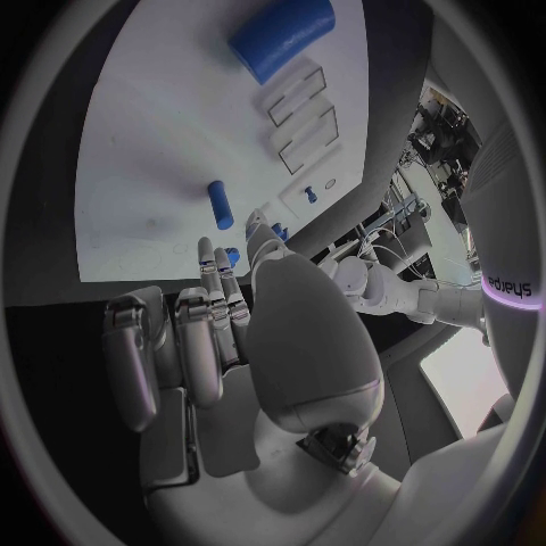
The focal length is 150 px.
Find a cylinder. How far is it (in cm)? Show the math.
Location: (216, 192)
Endpoints: (213, 181), (226, 227)
Span in pixels = √((226 - 213)² + (227 - 181)²) = 48 px
True span ≈ 4.2 cm
Distance from the camera = focal length · true span / span in pixels = 150 · 4.2 / 48 = 13.1 cm
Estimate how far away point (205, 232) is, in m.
0.197
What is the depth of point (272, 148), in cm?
14.6
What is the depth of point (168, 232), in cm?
15.3
